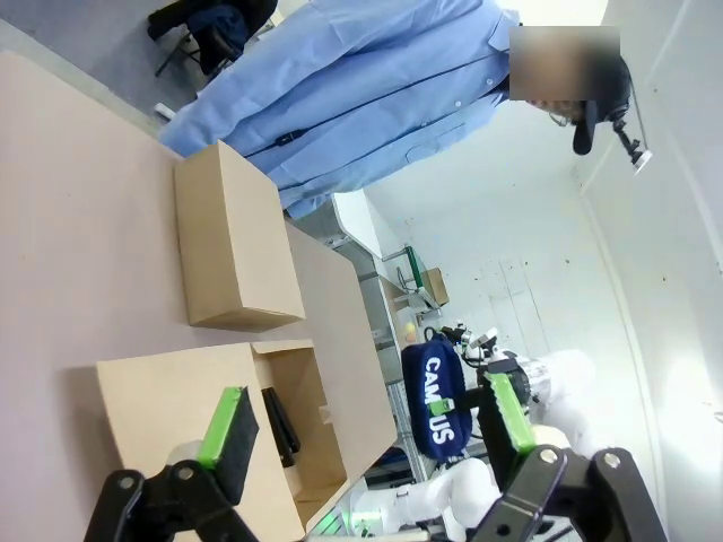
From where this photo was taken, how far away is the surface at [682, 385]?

About 2.37 m.

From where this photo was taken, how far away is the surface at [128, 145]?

About 0.45 m.

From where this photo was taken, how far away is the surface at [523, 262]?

About 3.46 m.

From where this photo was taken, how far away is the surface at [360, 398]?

About 1.00 m.

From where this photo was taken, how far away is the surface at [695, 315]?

About 2.14 m.

